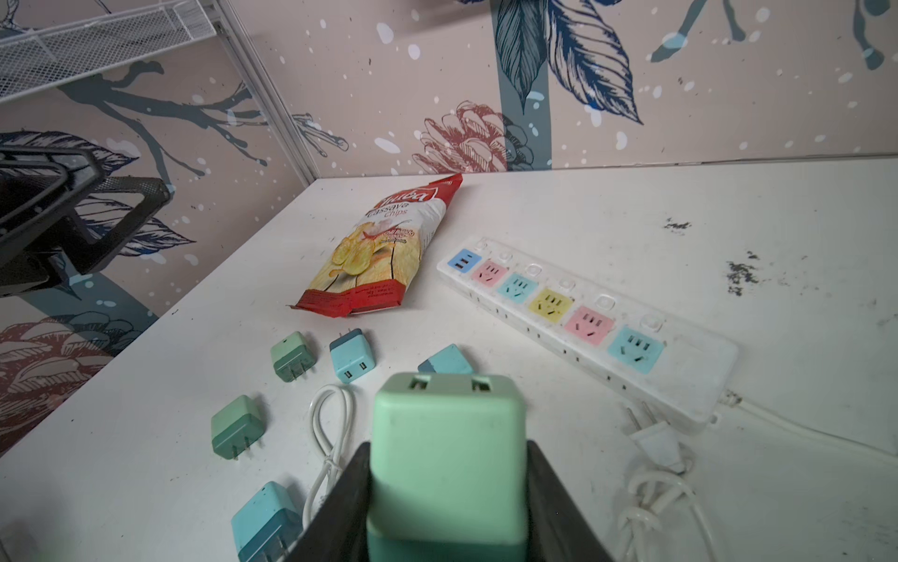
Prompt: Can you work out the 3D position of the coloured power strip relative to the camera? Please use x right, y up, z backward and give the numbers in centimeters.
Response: [17.2, -6.3, -26.4]

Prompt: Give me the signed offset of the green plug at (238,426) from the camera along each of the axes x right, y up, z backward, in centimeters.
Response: [-21.6, -14.5, -32.5]

